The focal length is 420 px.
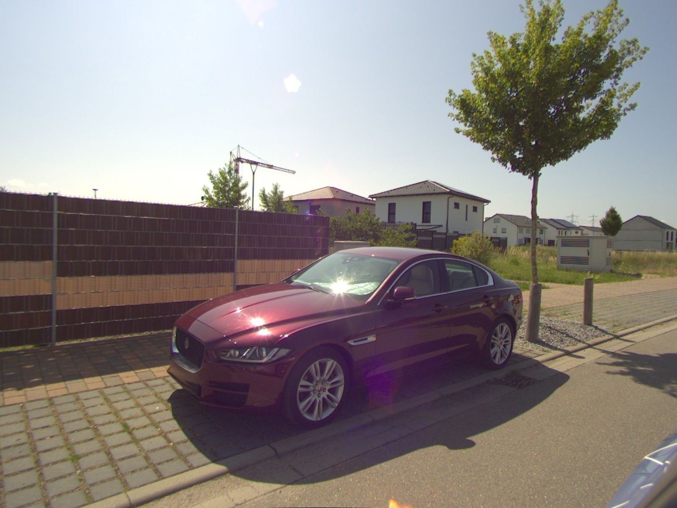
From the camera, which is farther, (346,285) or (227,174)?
(227,174)

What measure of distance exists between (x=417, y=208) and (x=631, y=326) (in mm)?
38346

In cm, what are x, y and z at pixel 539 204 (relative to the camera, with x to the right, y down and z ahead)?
(357, -85, 765)

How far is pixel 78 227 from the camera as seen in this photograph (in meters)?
5.31

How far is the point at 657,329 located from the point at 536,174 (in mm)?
3670

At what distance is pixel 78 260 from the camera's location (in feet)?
17.5

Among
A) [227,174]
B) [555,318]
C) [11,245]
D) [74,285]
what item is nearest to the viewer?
[11,245]

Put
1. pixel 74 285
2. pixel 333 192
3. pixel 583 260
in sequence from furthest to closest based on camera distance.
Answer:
1. pixel 333 192
2. pixel 583 260
3. pixel 74 285

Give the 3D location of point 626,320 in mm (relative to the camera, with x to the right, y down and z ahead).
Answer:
(5671, 1265, 8544)

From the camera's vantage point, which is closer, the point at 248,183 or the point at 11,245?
the point at 11,245

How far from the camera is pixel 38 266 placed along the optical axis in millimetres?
5071

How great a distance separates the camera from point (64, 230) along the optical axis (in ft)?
17.1

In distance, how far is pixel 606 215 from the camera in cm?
5088

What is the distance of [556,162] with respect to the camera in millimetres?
8030

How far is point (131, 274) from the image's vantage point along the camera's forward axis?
578 cm

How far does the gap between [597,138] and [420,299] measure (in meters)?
5.69

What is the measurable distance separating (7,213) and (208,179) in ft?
45.7

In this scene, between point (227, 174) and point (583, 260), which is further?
point (583, 260)

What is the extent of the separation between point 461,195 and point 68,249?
44690 mm

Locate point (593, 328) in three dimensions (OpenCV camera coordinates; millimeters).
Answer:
(4423, 1250, 7513)

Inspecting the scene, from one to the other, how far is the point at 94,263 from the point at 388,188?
45047 mm

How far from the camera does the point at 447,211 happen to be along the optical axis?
43697mm

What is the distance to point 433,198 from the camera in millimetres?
44555
